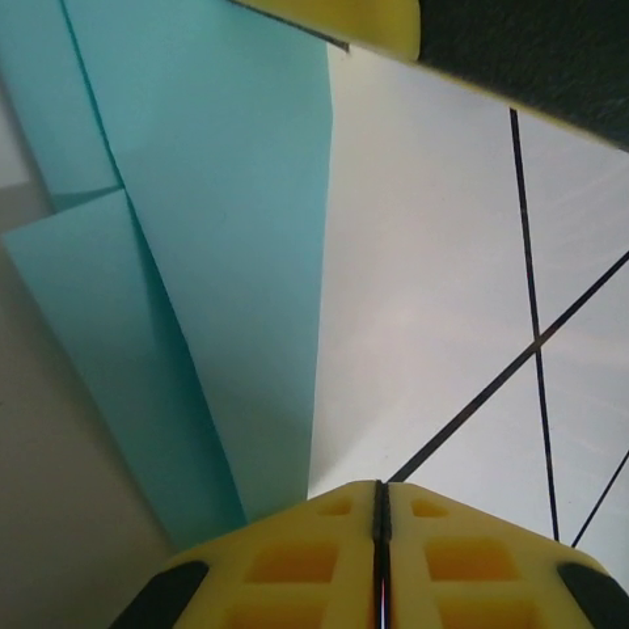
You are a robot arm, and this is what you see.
> Exercise: find the lateral displacement from the fingertips to the paper at pixel column 84, row 262.
(a) right 39 millimeters
(b) left 39 millimeters
b
> Please report the up or down distance, in the wrist camera image, between the gripper's pointing line and the paper at pixel column 84, row 262.
(a) up 49 millimeters
(b) down 49 millimeters
a
> What's the distance from my viewpoint to the paper at pixel column 84, row 262?
(a) 47 millimeters
(b) 67 millimeters
(c) 136 millimeters
(d) 96 millimeters
b
